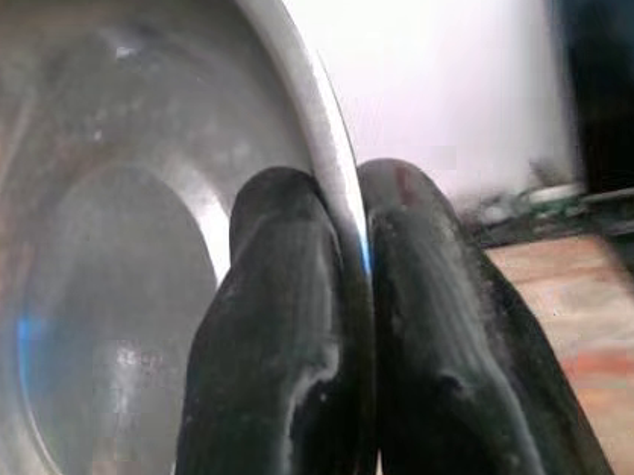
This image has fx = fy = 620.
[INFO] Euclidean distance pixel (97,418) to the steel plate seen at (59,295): 3.8cm.
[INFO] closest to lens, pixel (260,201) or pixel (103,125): Pixel (260,201).
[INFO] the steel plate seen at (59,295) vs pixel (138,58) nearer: Pixel (138,58).
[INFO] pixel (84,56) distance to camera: 15.7cm.
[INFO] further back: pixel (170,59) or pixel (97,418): Pixel (97,418).
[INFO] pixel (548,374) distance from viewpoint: 7.2cm.
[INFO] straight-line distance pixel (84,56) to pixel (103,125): 1.9cm.
